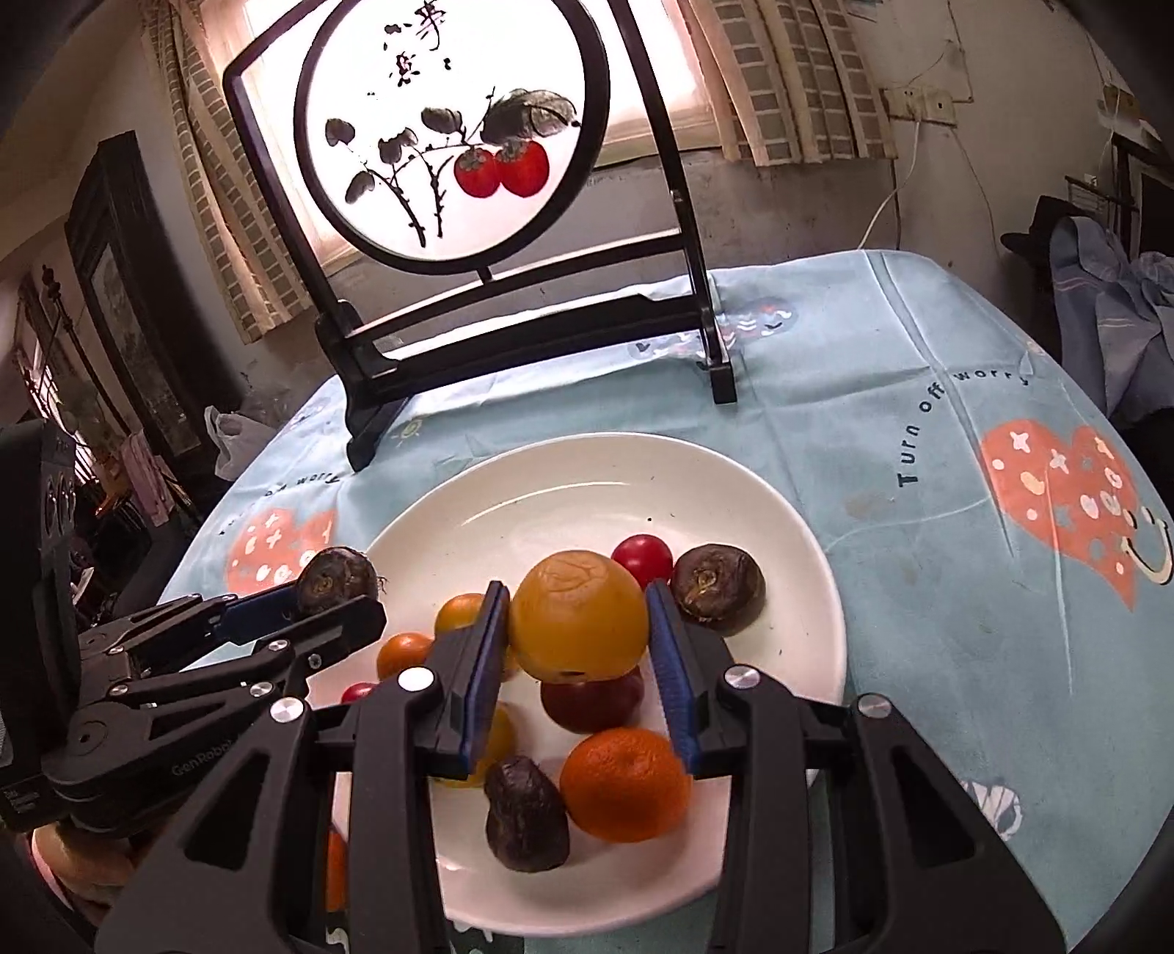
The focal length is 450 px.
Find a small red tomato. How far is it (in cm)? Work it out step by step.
Position in the image: (642, 555)
Opposite edges: (626, 538), (667, 580)
Apparent size = √((667 - 626)² + (580 - 538)²) = 59 px
Real size ≈ 2.6 cm
Depth = focal length · real size / apparent size = 450 · 2.6 / 59 = 19.8 cm
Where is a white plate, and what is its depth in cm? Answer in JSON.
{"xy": [588, 492], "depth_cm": 26.4}
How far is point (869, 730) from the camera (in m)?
0.058
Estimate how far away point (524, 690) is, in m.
0.192
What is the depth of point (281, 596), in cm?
15.7
